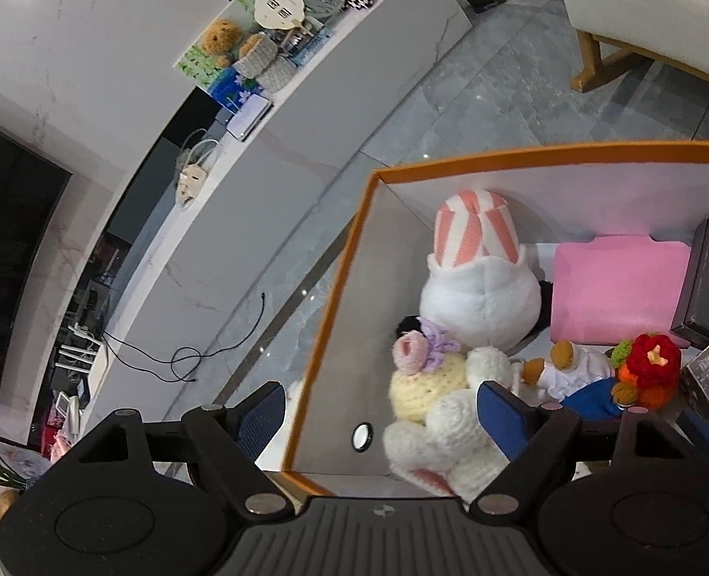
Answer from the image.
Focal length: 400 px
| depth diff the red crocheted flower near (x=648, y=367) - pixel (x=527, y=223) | -99 millimetres |
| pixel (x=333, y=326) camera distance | 252 millimetres |
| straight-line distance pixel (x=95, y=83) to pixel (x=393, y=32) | 943 millimetres |
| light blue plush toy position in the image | no light blue plush toy visible |
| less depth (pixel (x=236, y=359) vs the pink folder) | the pink folder |
